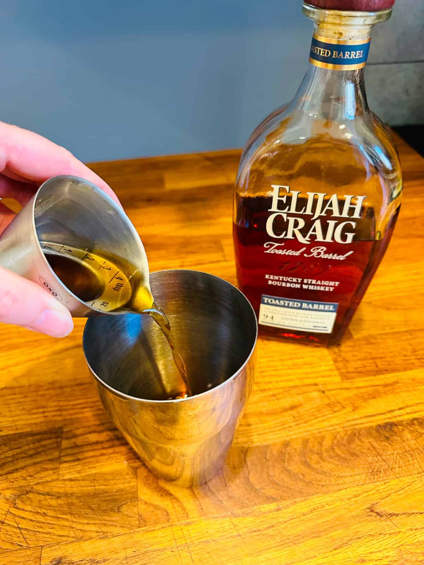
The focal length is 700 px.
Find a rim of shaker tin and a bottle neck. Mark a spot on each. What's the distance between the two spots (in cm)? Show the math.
Rim of shaker tin: at (193, 396), depth ~ 35.0 cm
Bottle neck: at (336, 72), depth ~ 41.0 cm
Offset across the image ~ 19.7 cm
Depth offset = 41.0 - 35.0 = 6.0 cm
Straight-line distance = sqrt(offset across the image**2 + depth offset**2) = sqrt(19.7**2 + 6.0**2) = 20.6 cm
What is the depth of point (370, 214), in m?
0.44
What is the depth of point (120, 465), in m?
0.43
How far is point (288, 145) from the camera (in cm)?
43.2
